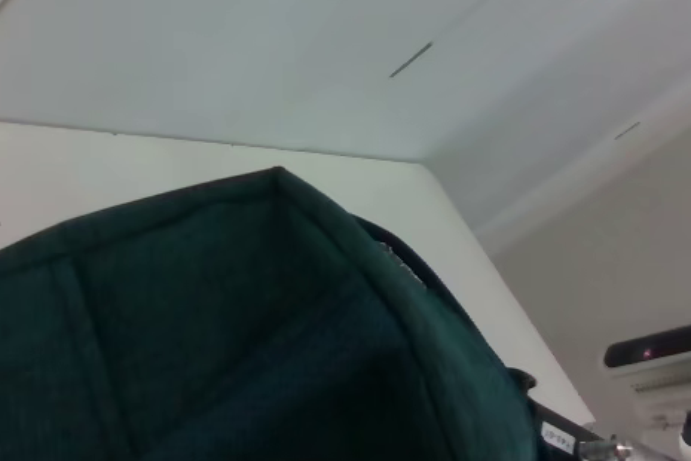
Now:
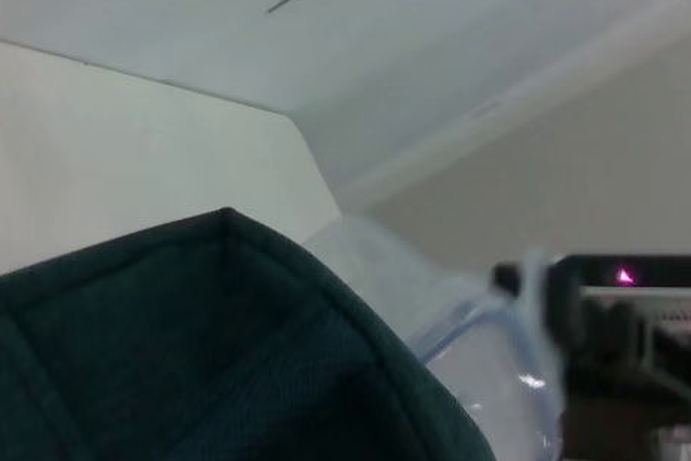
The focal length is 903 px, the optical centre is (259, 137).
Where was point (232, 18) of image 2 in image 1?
[356, 88]
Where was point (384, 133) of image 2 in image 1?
[519, 167]
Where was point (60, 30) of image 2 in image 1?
[207, 120]
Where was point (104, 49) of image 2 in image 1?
[246, 130]
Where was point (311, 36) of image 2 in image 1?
[432, 91]
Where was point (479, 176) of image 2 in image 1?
[626, 197]
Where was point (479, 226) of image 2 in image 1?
[632, 248]
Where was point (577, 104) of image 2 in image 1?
out of view
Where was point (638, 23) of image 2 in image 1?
out of view
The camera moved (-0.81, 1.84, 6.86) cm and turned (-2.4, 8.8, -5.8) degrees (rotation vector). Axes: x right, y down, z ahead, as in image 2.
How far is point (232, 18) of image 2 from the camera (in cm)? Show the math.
In image 1: (356, 88)
Lens distortion: small
Without the rotation = (356, 88) rotated by (2.4, -8.8, 5.8) degrees = (224, 53)
Shift in y = 53 − 18 = 35 px
Pixels from centre = 53 − 137 = -84 px
Depth = (focal length × move down − pixels from centre × move ahead) / shift = (903 × 1.84 − (-84) × 6.86) / 35 = (1661.52 − (-576.24)) / 35 = 2237.76 / 35 = 63.9 cm
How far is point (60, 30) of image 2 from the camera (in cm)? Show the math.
In image 1: (207, 120)
Lens distortion: small
Without the rotation = (207, 120) rotated by (2.4, -8.8, 5.8) degrees = (69, 69)
Shift in y = 69 − 30 = 39 px
Pixels from centre = 69 − 137 = -68 px
Depth = (focal length × move down − pixels from centre × move ahead) / shift = (903 × 1.84 − (-68) × 6.86) / 39 = (1661.52 − (-466.48)) / 39 = 2128 / 39 = 54.6 cm
